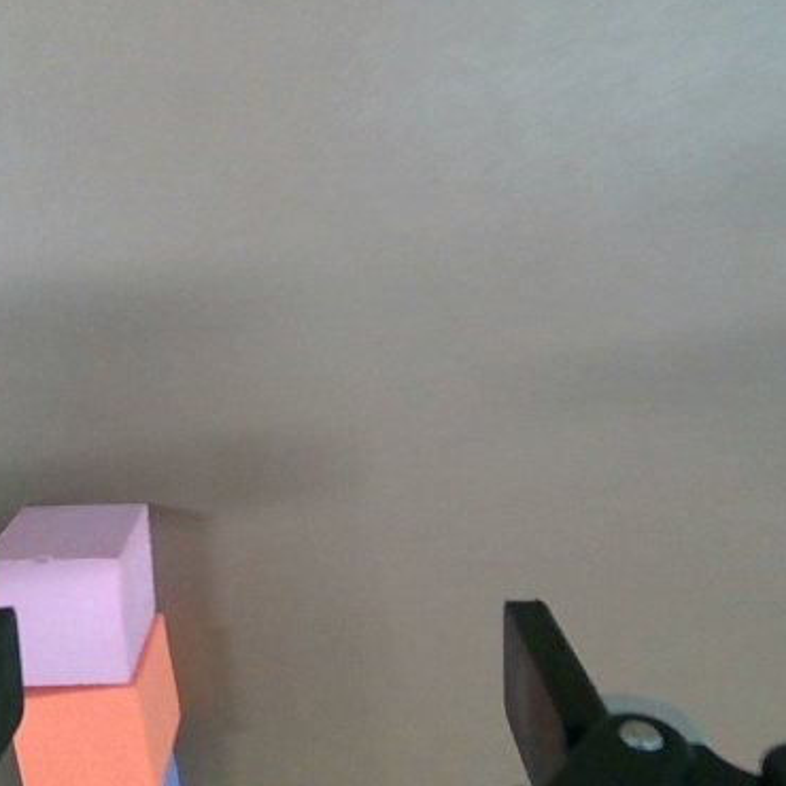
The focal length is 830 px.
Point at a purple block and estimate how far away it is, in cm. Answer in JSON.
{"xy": [71, 568], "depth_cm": 33.6}
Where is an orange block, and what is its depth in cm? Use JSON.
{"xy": [94, 746], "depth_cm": 33.9}
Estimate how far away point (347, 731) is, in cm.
42.2
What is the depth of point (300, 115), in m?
0.373
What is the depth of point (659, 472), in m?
0.399
